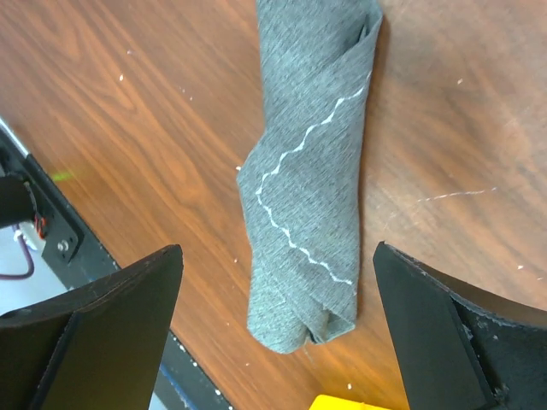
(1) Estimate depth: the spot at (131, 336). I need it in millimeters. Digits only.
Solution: 99
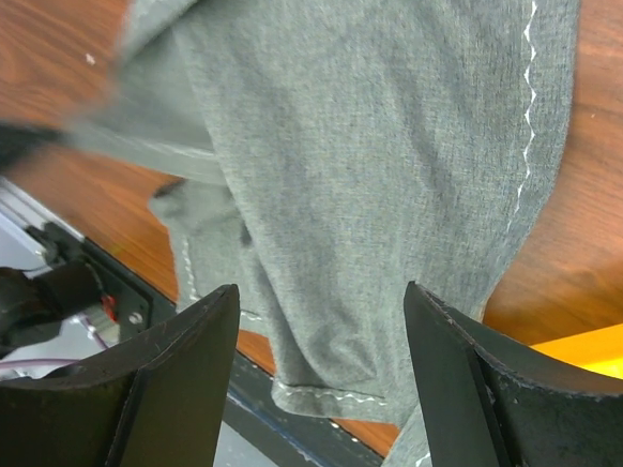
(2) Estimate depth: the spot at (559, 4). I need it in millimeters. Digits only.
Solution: 222
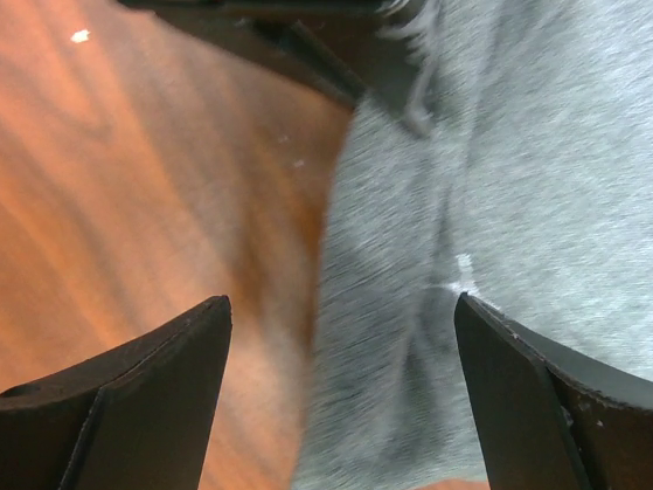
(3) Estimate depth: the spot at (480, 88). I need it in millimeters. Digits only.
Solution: 156
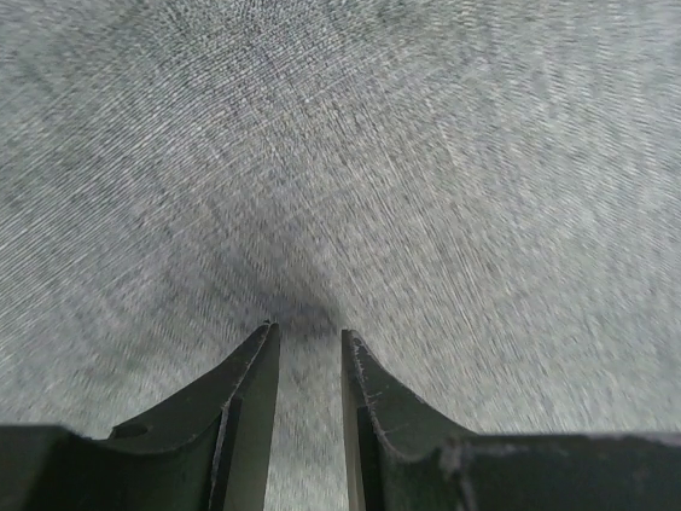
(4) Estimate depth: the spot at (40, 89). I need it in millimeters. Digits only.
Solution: 119
